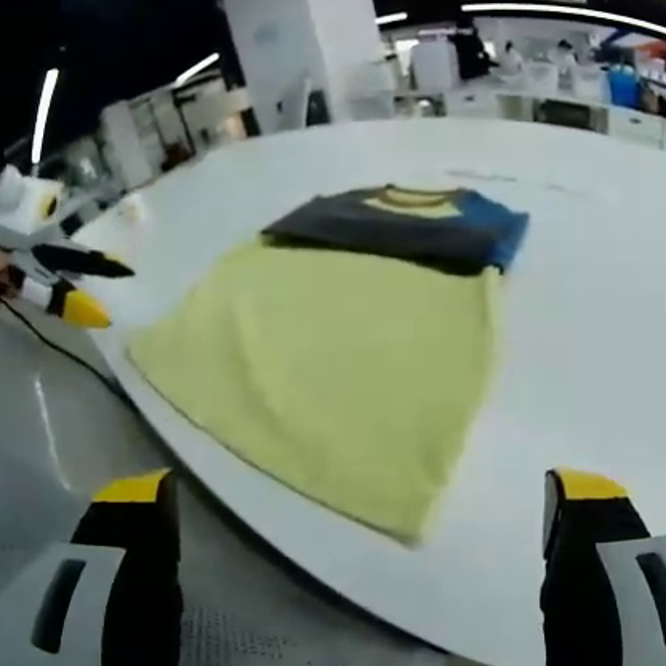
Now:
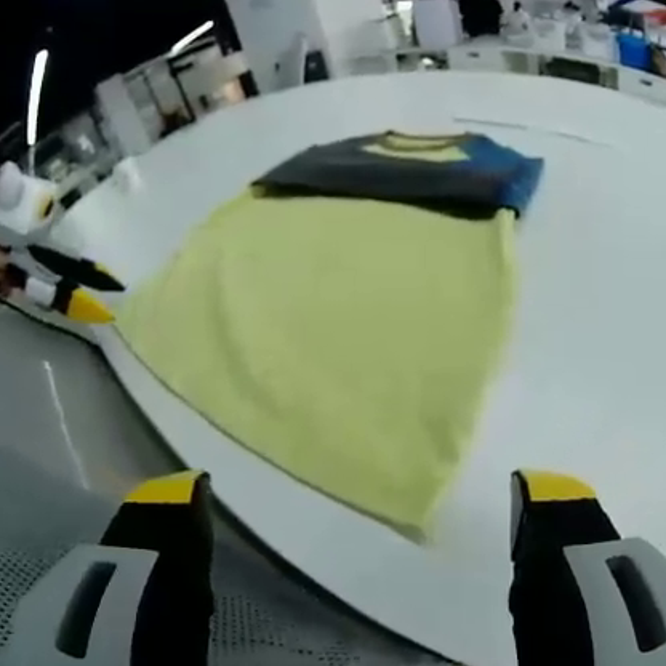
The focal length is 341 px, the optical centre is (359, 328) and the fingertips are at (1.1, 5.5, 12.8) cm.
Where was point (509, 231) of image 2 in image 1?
[495, 287]
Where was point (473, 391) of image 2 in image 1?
[460, 425]
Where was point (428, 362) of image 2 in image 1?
[421, 402]
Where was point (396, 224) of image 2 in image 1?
[393, 278]
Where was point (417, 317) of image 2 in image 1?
[411, 364]
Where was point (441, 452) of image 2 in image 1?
[431, 475]
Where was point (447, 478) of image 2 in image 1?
[437, 496]
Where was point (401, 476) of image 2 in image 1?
[396, 494]
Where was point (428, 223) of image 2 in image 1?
[421, 278]
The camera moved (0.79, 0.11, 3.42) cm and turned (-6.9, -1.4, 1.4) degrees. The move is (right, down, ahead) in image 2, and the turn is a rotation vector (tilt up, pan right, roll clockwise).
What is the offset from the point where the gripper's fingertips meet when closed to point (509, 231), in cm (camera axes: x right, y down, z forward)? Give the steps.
Same point in image 1: (495, 287)
Lens distortion: too large to triangulate
Depth ≈ 23.9 cm
Right of the camera ≈ 11.7 cm
Down from the camera ≈ -7.6 cm
From the fingertips = (right, down, depth) - fingertips = (11.7, -7.6, 23.9) - (1.1, 5.5, 12.8) = (10.6, -13.1, 11.1) cm
Between the fingers? no
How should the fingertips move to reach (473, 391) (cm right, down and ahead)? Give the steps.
Same point in image 1: (460, 425)
Lens distortion: too large to triangulate
Depth ≈ 17.0 cm
Right of the camera ≈ 6.0 cm
Down from the camera ≈ 3.3 cm
From the fingertips = (right, down, depth) - fingertips = (6.0, 3.3, 17.0) - (1.1, 5.5, 12.8) = (4.9, -2.2, 4.2) cm
Between the fingers? no
